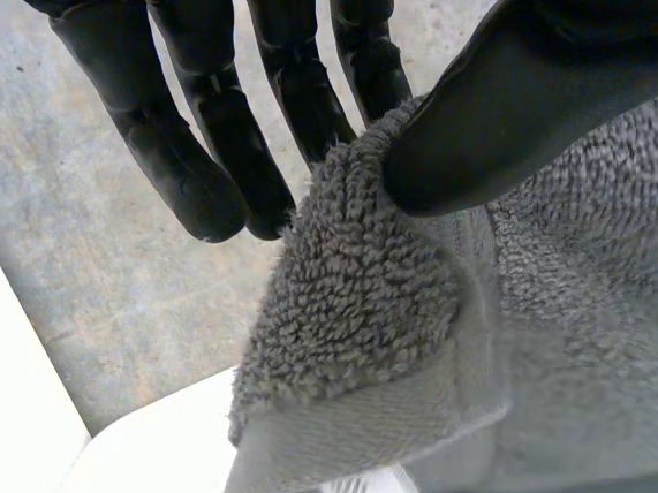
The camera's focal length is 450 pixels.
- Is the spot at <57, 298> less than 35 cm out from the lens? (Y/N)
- N
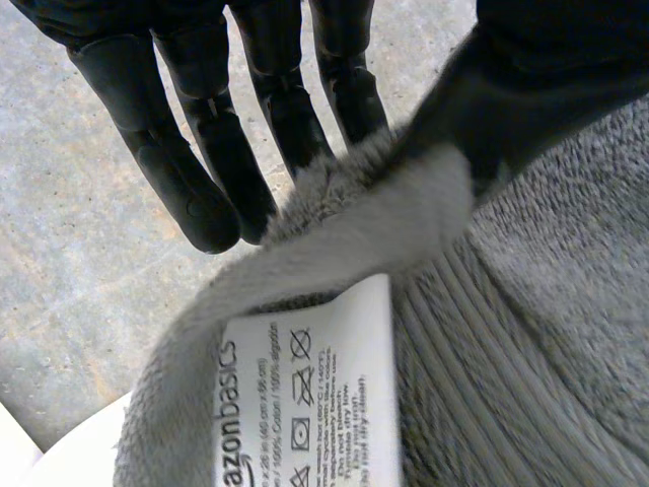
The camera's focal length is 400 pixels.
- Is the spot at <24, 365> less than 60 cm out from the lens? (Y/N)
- Y
